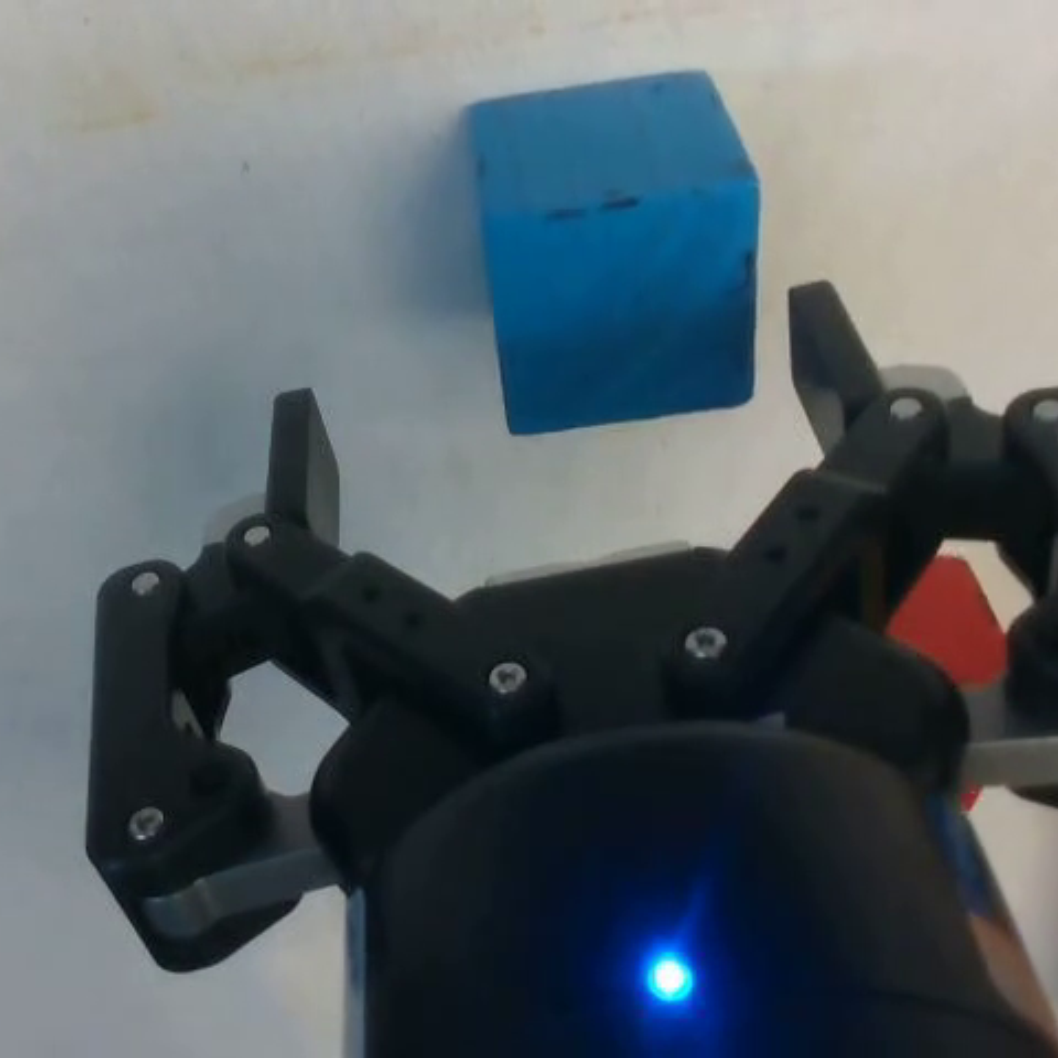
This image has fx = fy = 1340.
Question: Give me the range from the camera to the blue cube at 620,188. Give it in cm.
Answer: 23.5

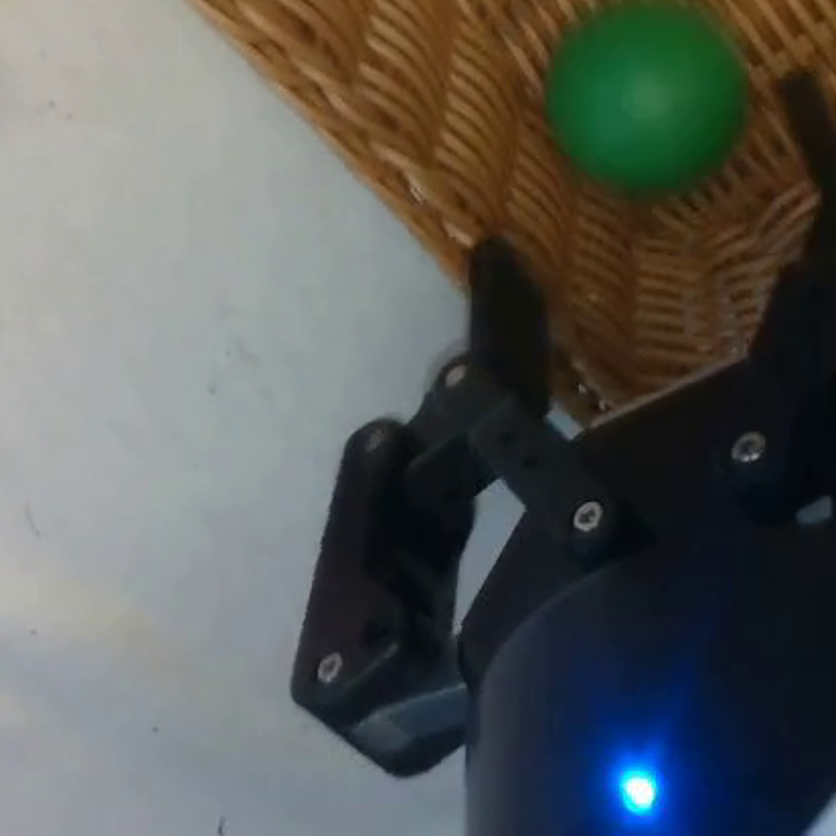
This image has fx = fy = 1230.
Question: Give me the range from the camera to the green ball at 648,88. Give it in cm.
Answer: 26.9

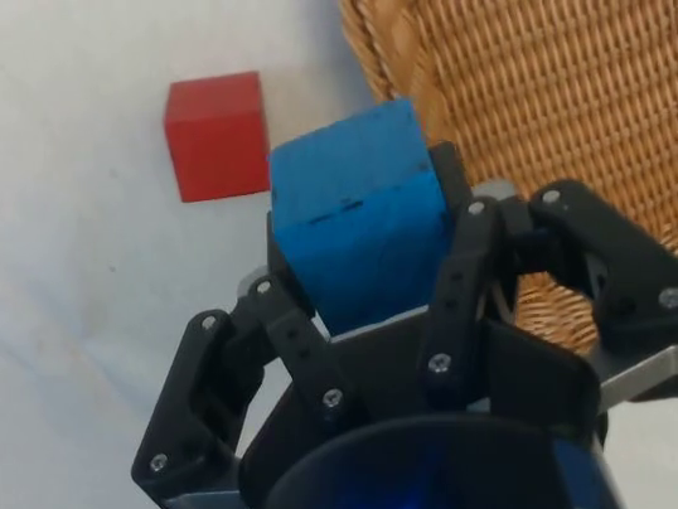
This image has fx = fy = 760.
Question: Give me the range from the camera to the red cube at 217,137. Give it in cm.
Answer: 39.0

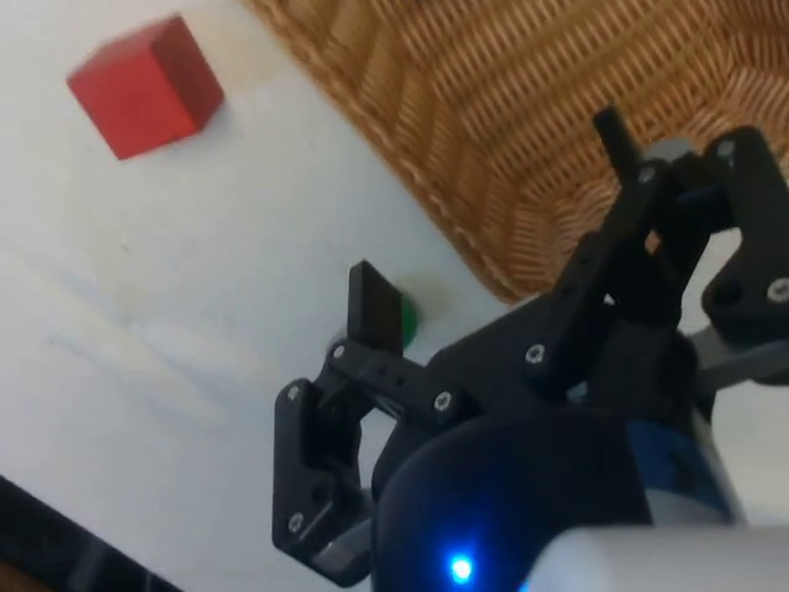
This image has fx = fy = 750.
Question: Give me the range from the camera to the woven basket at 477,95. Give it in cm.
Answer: 38.9

